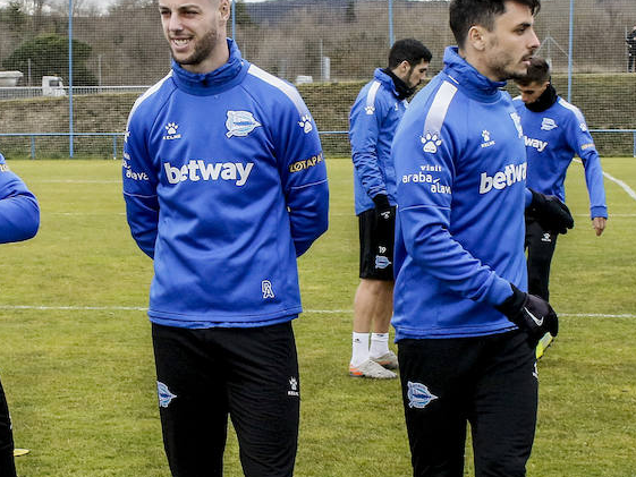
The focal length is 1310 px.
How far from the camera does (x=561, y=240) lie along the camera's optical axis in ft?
56.1

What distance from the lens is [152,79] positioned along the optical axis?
40.7m

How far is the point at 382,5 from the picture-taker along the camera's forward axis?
43.1 m

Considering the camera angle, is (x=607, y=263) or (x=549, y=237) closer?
(x=549, y=237)

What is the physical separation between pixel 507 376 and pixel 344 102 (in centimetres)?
3852

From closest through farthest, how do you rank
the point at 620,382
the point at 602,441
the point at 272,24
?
1. the point at 602,441
2. the point at 620,382
3. the point at 272,24

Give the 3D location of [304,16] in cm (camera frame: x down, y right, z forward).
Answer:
(-720, -46, 4289)

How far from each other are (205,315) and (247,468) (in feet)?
1.60

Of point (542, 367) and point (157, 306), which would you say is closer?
point (157, 306)

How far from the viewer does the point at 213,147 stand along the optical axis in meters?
3.90

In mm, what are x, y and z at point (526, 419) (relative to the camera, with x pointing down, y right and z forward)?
(562, 645, 4048)

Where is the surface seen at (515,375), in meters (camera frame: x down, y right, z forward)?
(0.43, 0.61, 4.09)

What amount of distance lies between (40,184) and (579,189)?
37.5 feet

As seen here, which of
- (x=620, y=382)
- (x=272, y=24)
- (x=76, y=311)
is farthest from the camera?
(x=272, y=24)

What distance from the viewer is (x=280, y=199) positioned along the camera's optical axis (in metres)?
4.02

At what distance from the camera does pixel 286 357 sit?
3972 mm

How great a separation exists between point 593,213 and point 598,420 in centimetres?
270

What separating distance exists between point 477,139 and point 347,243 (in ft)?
43.8

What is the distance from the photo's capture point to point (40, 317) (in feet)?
36.8

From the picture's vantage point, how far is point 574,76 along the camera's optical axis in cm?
4118

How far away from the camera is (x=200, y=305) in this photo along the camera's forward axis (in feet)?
12.8

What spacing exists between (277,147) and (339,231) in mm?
14979

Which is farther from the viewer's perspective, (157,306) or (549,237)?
(549,237)
